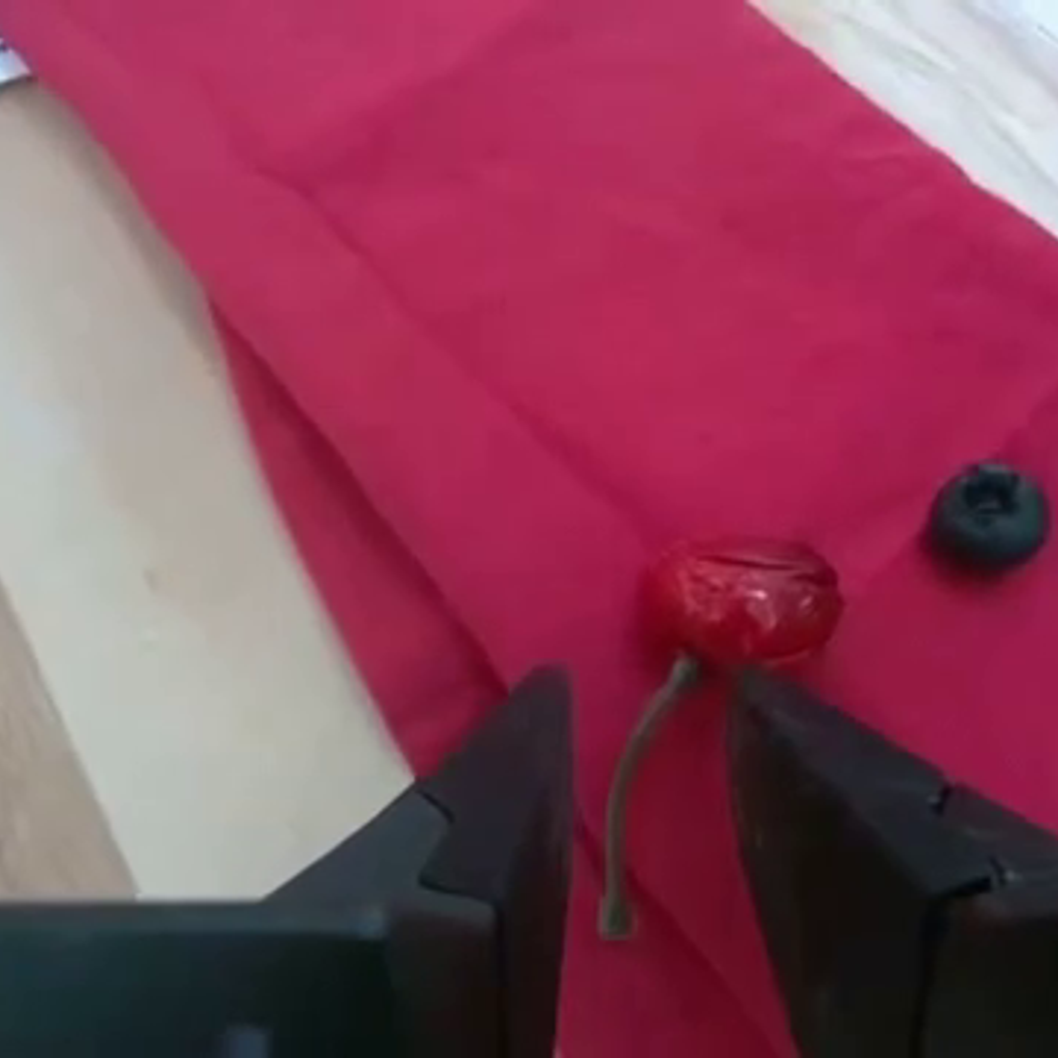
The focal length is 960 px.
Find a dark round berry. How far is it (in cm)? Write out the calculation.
Pixel: (988, 515)
Edge pixels: (930, 517), (1047, 517)
Apparent size = 1047 - 930 = 117 px
True size ≈ 1.5 cm
Depth = focal length * true size / apparent size = 960 * 1.5 / 117 = 12.3 cm
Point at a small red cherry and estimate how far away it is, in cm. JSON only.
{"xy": [742, 601], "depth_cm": 11.5}
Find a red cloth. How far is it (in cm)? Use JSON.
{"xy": [586, 265], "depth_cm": 15.6}
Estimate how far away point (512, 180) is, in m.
0.164
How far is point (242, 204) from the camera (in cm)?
15.8
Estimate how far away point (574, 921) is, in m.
0.115
